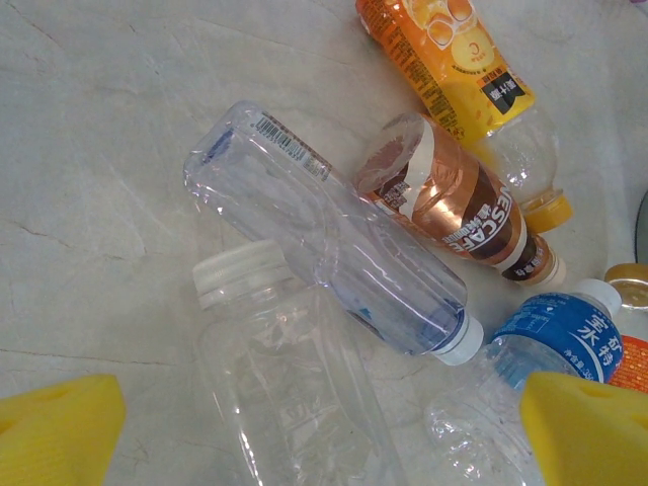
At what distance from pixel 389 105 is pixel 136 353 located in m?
0.224

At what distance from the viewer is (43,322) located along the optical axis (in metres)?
0.179

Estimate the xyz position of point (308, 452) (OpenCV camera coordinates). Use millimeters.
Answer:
(-5, 112, 214)

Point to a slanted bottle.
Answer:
(324, 258)

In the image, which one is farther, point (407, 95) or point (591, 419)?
point (407, 95)

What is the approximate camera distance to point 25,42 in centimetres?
19.8

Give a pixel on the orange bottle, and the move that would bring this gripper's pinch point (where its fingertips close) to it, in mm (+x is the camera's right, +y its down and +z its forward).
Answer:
(451, 66), offset (81, -145, 151)

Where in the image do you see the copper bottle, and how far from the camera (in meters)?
(456, 208), 0.217 meters

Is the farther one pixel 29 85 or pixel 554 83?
pixel 554 83

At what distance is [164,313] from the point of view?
200 millimetres

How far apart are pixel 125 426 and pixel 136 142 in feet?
0.466

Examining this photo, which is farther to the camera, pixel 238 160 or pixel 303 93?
pixel 303 93

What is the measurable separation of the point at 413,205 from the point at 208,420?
0.508 ft

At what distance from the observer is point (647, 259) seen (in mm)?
365

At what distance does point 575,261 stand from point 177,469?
0.329 meters

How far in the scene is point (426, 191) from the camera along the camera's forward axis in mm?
211

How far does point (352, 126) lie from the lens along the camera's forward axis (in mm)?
266

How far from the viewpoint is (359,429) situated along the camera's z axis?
228 mm

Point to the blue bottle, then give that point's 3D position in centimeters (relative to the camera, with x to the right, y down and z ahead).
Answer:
[555, 332], at (13.6, 5.1, 22.5)

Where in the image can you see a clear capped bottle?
[289, 395]

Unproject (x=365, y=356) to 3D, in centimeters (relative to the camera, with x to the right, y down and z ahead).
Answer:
(2.8, 6.7, 23.8)

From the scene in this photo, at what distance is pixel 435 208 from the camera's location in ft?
0.712
